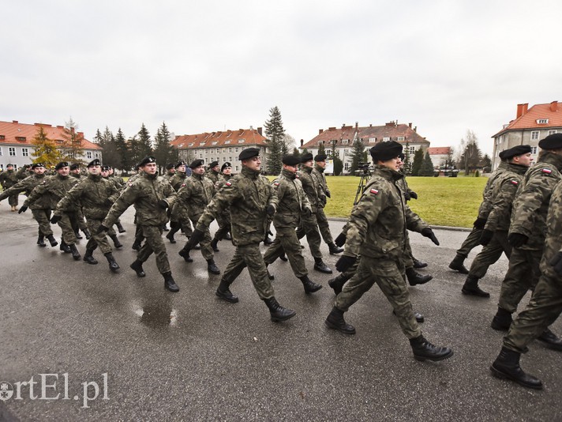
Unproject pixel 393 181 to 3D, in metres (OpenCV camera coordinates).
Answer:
(1.23, -0.33, 3.36)

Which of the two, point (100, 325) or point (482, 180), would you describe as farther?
point (482, 180)

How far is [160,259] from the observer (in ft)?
16.8

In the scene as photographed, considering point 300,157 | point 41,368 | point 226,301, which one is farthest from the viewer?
point 300,157

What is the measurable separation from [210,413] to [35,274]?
544cm

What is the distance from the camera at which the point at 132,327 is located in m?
3.86

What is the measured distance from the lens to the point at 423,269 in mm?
6028

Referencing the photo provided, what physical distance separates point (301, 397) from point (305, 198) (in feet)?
11.2

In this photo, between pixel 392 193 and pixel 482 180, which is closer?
pixel 392 193

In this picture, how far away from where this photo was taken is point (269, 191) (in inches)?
180

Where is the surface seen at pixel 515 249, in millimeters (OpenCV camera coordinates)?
(2834, 463, 3751)

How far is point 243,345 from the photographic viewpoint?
3448 mm

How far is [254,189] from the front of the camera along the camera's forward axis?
14.1 ft

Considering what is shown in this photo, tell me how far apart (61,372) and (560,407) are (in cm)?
454

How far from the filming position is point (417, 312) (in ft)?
13.9

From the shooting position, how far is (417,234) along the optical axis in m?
8.88

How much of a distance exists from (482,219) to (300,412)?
164 inches

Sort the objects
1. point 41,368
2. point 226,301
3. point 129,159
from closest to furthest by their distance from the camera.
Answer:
point 41,368 → point 226,301 → point 129,159

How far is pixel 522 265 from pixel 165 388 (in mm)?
4126

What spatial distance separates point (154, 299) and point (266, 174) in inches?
2351

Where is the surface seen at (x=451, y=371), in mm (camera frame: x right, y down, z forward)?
(1671, 1582, 3031)

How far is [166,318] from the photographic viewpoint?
412 centimetres

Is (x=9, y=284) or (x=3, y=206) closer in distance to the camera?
(x=9, y=284)
